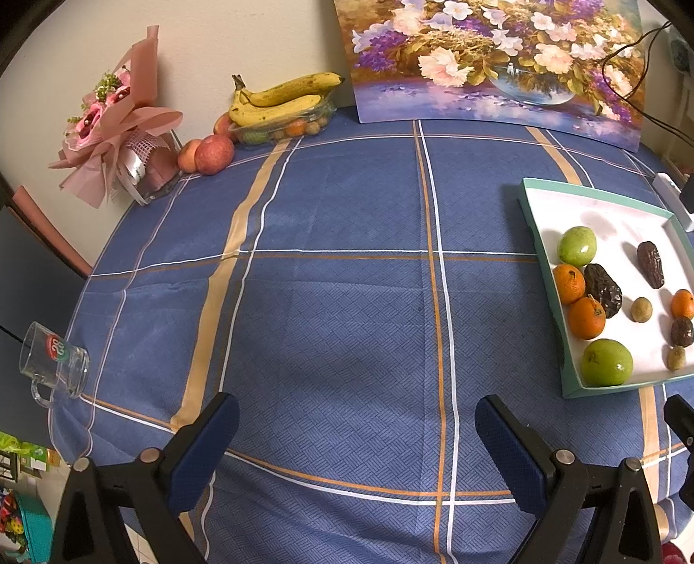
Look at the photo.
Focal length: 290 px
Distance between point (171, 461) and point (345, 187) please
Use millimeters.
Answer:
~329 mm
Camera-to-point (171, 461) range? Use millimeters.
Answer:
~57 mm
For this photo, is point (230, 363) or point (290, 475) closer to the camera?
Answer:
point (290, 475)
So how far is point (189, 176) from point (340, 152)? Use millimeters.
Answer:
~326 mm
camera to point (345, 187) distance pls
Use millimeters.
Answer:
~337 mm
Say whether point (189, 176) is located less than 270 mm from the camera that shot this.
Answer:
no
